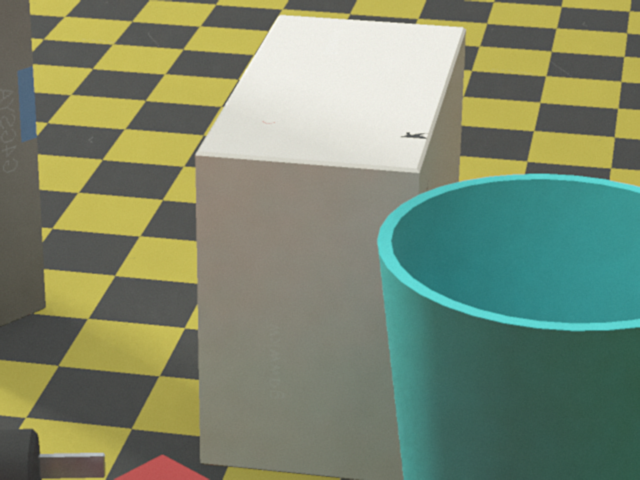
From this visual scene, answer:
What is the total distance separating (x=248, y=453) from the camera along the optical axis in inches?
20.43

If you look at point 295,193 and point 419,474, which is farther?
point 295,193

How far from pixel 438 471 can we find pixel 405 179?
84mm

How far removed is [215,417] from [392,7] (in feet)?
1.293

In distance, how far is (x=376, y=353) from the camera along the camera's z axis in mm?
499

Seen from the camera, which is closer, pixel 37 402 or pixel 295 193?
pixel 295 193

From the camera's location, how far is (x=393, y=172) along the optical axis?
477 millimetres

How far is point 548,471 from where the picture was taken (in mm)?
411

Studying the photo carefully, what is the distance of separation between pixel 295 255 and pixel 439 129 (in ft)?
0.187

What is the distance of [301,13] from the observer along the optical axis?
866 millimetres

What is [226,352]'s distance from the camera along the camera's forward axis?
0.507 meters

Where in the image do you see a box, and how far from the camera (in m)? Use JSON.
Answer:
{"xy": [313, 237], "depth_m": 0.489}

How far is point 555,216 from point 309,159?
63 millimetres

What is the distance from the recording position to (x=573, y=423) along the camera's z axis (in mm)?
404

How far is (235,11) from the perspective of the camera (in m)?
0.867

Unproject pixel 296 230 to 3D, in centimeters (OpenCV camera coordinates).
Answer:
(-0.6, -0.2, 48.9)

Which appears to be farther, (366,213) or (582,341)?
(366,213)

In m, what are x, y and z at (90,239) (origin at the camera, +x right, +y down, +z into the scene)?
(-0.077, 0.000, 0.651)
